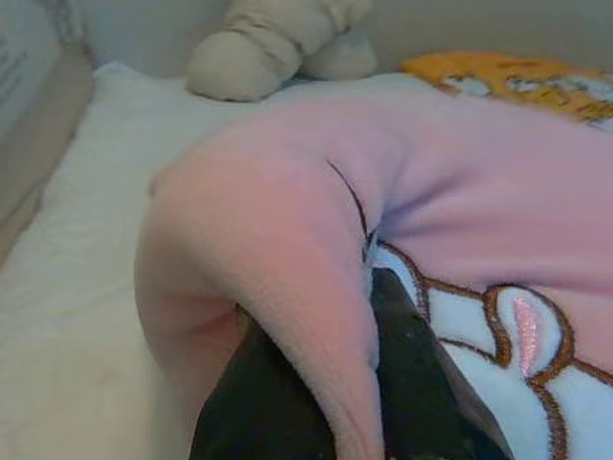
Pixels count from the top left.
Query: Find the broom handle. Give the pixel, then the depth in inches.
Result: I don't see the broom handle anywhere in the frame.
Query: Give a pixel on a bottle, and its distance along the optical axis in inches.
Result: I don't see the bottle anywhere in the frame.
